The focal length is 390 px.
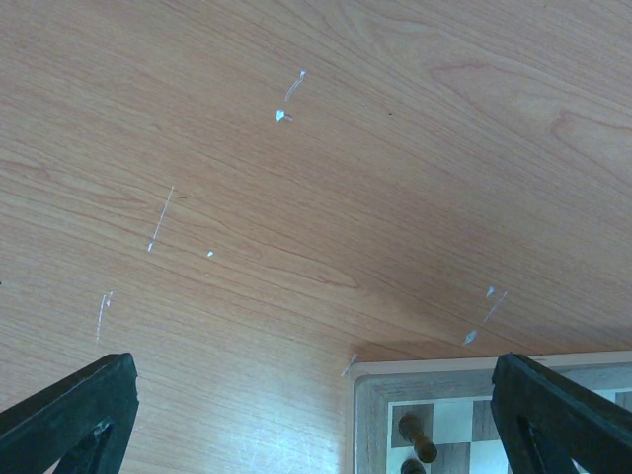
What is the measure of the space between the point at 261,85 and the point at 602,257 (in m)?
0.298

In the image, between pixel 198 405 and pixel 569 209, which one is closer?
pixel 198 405

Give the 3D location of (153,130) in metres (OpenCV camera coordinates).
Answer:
(-0.105, -0.072, 0.255)

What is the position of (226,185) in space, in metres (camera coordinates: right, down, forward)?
(-0.058, -0.037, 0.264)

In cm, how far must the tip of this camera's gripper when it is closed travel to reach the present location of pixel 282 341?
18.6

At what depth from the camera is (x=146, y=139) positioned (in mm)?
254

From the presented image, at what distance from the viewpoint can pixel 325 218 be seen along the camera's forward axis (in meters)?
0.275

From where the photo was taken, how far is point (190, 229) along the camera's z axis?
262mm

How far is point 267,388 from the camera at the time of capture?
0.276 m

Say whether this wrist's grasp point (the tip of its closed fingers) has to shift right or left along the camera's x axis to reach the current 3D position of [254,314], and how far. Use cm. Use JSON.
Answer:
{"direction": "left", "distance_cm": 4.1}

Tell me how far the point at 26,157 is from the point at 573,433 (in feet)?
0.993

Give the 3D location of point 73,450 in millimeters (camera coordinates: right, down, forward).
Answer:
(-49, 44, 79)

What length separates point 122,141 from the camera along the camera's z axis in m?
0.252

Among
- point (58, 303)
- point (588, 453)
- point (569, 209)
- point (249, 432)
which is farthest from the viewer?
point (569, 209)

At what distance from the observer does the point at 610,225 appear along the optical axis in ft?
1.007

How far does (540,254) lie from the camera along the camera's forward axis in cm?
30.0

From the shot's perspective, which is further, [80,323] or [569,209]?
[569,209]

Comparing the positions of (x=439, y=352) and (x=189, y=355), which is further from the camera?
(x=439, y=352)

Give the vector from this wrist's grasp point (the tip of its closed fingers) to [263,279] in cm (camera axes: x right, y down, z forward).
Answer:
(-3.5, -0.6, 17.6)

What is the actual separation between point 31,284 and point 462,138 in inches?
12.41

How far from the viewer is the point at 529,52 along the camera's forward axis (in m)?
0.288

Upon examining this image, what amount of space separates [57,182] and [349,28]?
222 mm

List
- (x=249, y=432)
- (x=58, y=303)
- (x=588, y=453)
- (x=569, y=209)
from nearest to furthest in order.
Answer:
(x=588, y=453), (x=58, y=303), (x=249, y=432), (x=569, y=209)

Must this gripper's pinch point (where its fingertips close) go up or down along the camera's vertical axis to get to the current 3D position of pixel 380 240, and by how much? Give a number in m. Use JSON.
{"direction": "up", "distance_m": 0.033}

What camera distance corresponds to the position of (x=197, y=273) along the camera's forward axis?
0.264m

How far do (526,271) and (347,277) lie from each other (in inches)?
5.66

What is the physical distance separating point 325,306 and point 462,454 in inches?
5.69
